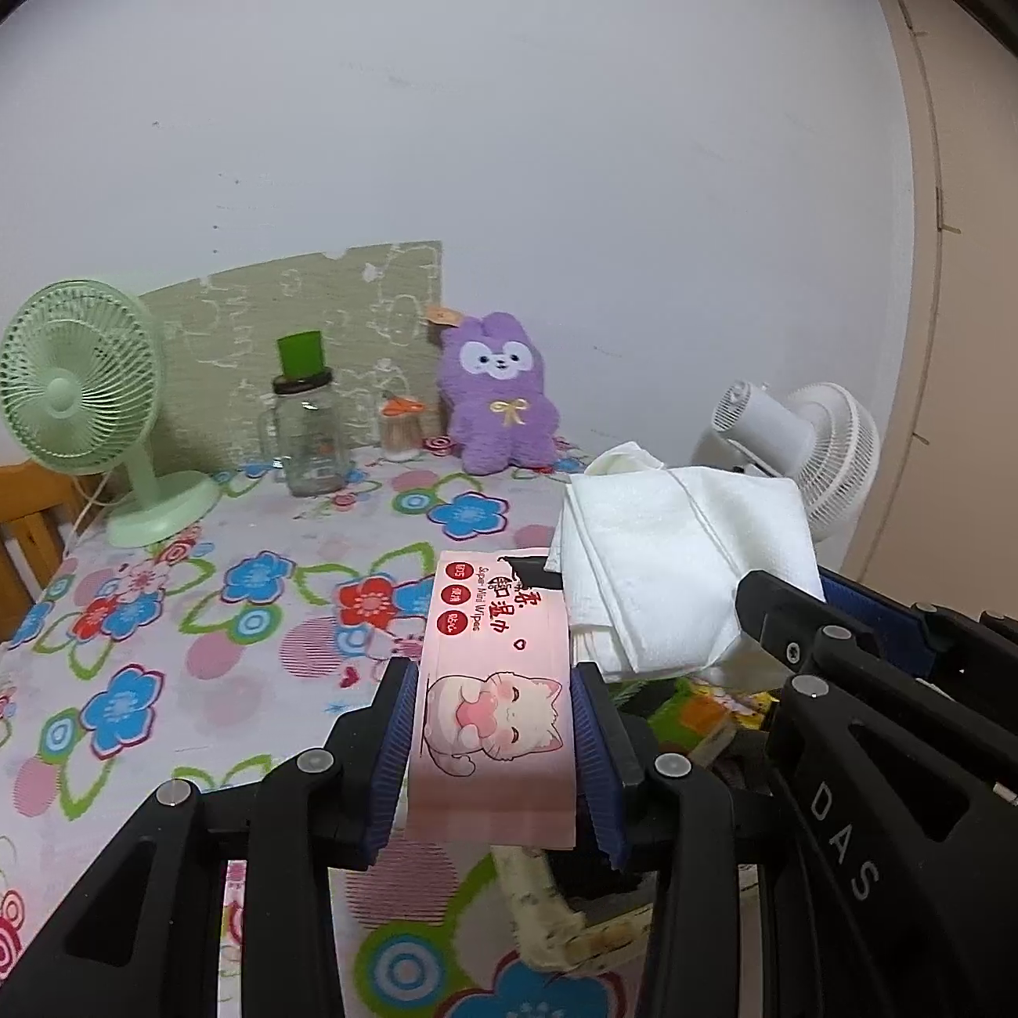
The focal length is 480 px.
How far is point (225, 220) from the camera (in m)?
0.444
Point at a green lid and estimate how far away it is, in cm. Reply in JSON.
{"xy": [303, 348], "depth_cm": 46.0}
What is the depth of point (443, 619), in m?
0.133
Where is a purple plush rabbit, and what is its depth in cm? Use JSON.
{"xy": [503, 418], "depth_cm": 54.7}
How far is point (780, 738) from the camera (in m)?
0.066
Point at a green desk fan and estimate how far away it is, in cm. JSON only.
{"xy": [85, 429], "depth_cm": 34.4}
